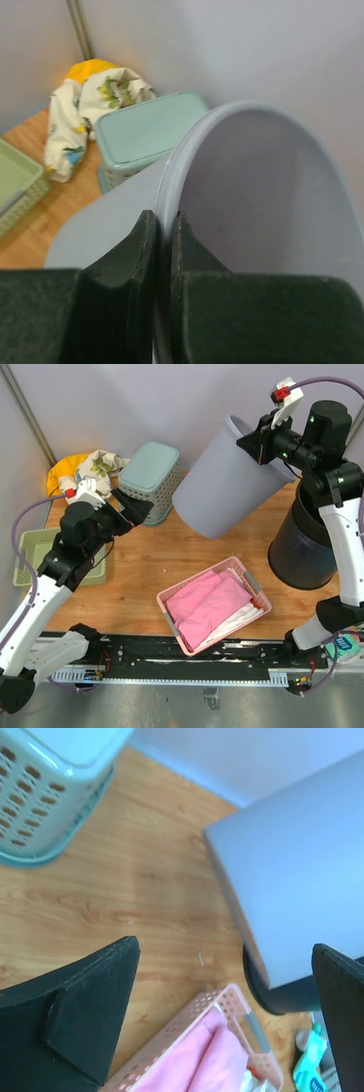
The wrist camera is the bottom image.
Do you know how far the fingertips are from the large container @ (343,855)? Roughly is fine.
144 mm
